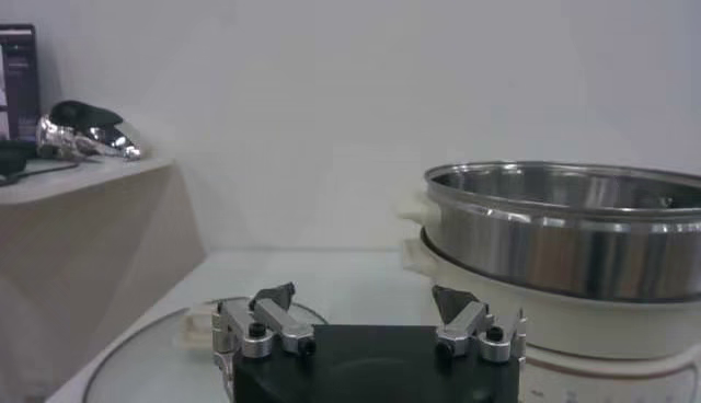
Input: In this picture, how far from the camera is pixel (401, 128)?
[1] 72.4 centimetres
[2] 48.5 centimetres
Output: 1
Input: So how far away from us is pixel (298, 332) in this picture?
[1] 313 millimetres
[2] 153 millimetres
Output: 2
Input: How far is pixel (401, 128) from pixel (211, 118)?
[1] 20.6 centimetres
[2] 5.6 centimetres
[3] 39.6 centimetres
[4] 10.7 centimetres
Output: 3
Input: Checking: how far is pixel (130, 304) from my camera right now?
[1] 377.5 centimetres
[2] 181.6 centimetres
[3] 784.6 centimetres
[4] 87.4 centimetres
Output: 4
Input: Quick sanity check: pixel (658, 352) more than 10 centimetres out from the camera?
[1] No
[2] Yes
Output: 2
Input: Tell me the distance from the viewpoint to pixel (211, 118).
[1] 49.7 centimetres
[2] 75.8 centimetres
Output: 2
